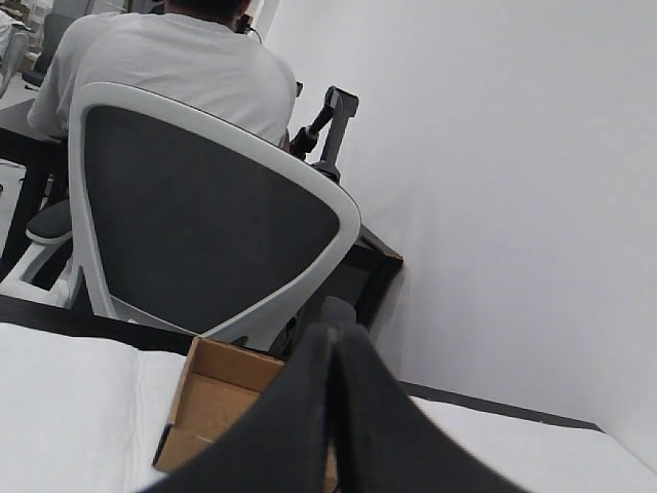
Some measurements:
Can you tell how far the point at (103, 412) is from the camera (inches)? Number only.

17.2

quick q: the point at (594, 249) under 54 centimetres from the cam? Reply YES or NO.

NO

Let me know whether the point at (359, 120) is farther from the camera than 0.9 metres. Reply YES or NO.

YES

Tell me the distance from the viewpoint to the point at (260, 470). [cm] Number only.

6.2

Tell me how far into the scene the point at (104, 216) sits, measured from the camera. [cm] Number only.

82.3

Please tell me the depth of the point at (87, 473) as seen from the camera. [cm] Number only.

37.2

